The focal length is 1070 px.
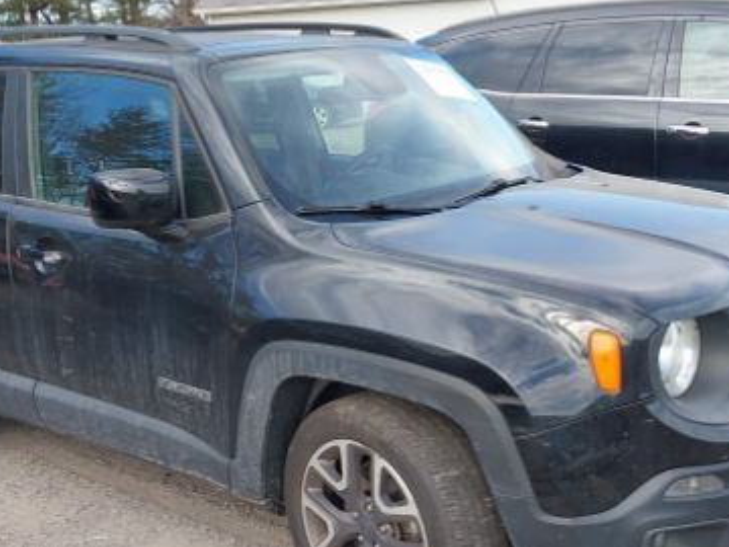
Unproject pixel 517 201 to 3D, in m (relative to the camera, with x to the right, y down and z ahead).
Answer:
(0.51, -0.24, 3.61)

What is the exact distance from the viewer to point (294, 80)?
12.6ft

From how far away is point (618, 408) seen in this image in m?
2.73

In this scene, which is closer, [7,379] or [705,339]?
[705,339]

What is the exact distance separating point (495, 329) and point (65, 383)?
1896 mm

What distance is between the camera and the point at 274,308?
3230mm

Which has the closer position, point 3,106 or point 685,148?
point 3,106

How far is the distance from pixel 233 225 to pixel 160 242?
305 mm

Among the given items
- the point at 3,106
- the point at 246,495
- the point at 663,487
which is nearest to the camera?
the point at 663,487

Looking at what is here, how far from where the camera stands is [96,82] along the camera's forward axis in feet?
12.7

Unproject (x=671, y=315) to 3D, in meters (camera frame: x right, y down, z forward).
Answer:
(0.79, 0.11, 2.80)

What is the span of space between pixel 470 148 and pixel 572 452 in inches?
62.5

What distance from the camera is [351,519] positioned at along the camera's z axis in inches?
126

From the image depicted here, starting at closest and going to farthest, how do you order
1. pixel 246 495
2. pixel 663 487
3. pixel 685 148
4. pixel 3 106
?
pixel 663 487, pixel 246 495, pixel 3 106, pixel 685 148

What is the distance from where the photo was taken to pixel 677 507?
9.07 feet

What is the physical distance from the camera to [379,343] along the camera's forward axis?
9.85 ft

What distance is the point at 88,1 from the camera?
34613mm

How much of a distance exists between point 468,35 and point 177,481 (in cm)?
435

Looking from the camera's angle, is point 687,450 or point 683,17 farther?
point 683,17

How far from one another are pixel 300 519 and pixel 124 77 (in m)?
1.67

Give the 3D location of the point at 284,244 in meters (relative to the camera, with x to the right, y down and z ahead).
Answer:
(-0.25, -0.09, 3.28)

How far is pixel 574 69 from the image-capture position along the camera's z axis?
7.11 meters

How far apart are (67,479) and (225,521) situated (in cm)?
89
